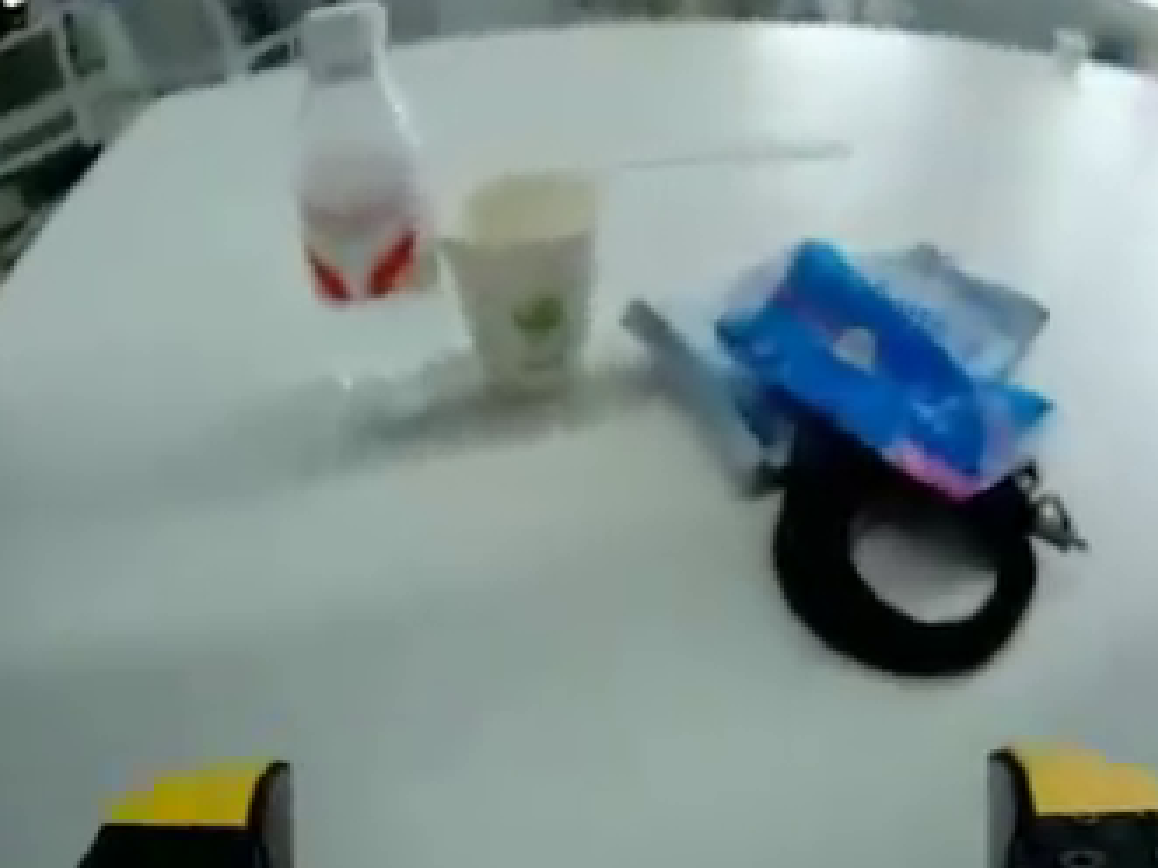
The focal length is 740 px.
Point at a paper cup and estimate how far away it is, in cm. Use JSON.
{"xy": [519, 253], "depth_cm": 28.1}
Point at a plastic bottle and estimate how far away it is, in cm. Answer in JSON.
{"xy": [362, 201], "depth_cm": 25.3}
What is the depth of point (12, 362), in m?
0.370
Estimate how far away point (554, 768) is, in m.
0.210
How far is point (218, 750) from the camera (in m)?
0.206
